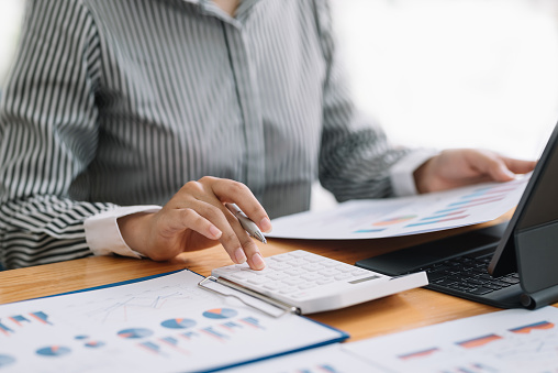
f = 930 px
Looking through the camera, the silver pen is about 83 centimetres away.
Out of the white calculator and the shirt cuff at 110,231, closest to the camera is the white calculator.
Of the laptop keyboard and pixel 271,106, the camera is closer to the laptop keyboard.
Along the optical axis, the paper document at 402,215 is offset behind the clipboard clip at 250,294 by 23 centimetres.
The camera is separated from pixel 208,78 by 115 centimetres.
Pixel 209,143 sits 113 centimetres from the camera.
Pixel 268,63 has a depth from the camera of 122 centimetres.
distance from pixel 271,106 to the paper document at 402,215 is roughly 31 centimetres
